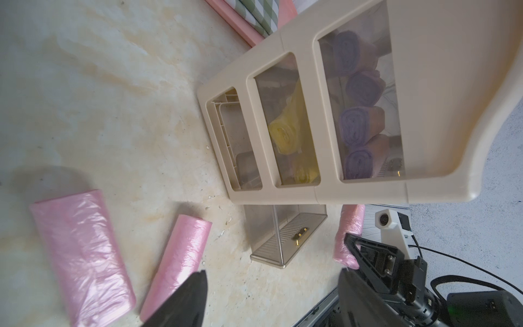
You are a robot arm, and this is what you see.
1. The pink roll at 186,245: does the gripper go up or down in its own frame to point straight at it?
Down
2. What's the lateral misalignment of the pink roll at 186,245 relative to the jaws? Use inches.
Left by 3.4 in
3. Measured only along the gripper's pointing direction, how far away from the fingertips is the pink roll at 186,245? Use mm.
78 mm
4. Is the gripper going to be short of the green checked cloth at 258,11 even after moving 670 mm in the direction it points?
No
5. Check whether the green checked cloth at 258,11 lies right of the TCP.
No
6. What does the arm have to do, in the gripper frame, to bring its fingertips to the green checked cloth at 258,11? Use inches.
Left by 0.6 in, then up by 7.2 in, then forward by 14.4 in
